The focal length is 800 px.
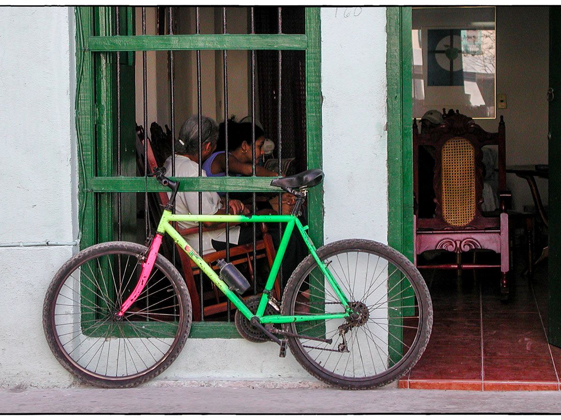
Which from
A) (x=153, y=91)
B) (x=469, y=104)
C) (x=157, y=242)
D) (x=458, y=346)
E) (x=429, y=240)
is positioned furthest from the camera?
(x=469, y=104)

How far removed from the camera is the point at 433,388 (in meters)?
3.88

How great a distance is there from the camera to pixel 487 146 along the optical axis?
8.73m

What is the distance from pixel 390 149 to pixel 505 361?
1.31 meters

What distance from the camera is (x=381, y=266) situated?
392 cm

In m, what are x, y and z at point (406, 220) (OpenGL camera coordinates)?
(0.63, -0.05, -3.96)

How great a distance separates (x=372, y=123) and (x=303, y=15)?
0.64 meters

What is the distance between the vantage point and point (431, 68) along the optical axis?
971 centimetres

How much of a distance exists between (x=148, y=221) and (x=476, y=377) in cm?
182

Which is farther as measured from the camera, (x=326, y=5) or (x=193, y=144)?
(x=193, y=144)

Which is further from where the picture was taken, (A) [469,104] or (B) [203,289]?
(A) [469,104]

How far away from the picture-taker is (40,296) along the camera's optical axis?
156 inches

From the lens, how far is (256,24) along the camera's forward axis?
485cm

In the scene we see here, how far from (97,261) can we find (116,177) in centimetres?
44

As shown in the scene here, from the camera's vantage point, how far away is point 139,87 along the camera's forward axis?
19.0 ft

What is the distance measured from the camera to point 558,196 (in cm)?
432

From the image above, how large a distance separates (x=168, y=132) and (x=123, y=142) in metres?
2.00

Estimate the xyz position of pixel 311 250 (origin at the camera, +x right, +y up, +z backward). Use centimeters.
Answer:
(15, -19, -373)

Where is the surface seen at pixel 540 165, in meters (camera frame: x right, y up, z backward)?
(2.14, 0.37, -6.56)

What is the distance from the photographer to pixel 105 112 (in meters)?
4.08

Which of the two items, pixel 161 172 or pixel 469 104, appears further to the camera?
pixel 469 104

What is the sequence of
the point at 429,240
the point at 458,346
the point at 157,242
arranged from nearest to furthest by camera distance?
the point at 157,242 → the point at 458,346 → the point at 429,240

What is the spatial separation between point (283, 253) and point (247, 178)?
0.44m
